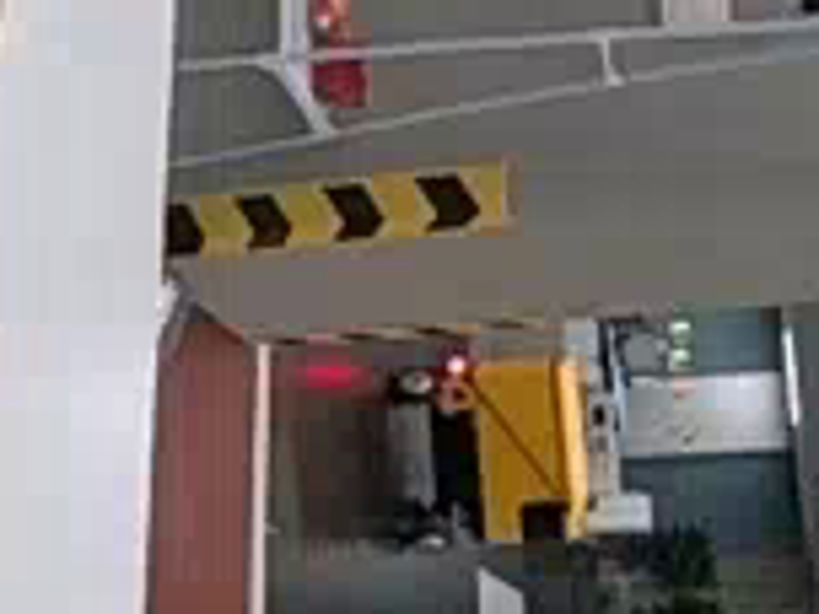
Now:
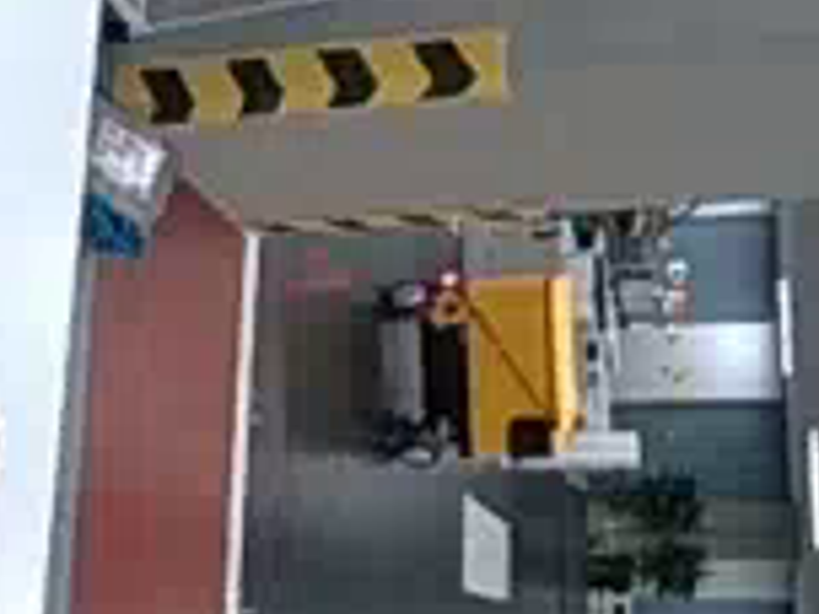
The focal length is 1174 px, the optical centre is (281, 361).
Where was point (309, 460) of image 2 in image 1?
[325, 551]
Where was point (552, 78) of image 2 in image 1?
[554, 208]
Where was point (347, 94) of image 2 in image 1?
[354, 227]
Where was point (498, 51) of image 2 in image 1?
[500, 182]
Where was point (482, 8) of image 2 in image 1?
[483, 144]
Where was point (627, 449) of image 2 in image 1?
[638, 512]
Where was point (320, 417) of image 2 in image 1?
[334, 507]
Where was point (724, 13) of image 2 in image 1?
[719, 144]
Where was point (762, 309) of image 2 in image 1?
[766, 360]
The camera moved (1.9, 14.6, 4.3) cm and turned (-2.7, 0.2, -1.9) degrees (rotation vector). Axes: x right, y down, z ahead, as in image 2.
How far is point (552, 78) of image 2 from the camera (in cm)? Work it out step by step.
Same point in image 1: (554, 208)
Lens distortion: small
Corrected for the turn = (554, 208) rotated by (2.7, -0.2, 1.9) degrees = (557, 161)
Shift in y = 161 − 78 = 83 px
Pixels from centre = 161 − 361 = -200 px
Depth = (focal length × move down − pixels from centre × move ahead) ÷ shift = (1174 × 14.6 − (-200) × 4.3) ÷ 83 = (17140.4 − (-860)) ÷ 83 = 18000.4 ÷ 83 = 216.9 cm
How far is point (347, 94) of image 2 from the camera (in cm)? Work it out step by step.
Same point in image 1: (354, 227)
Lens distortion: small
Corrected for the turn = (354, 227) rotated by (2.7, -0.2, 1.9) degrees = (356, 173)
Shift in y = 173 − 94 = 79 px
Pixels from centre = 173 − 361 = -188 px
Depth = (focal length × move down − pixels from centre × move ahead) ÷ shift = (1174 × 14.6 − (-188) × 4.3) ÷ 79 = (17140.4 − (-808.4)) ÷ 79 = 17948.8 ÷ 79 = 227.2 cm
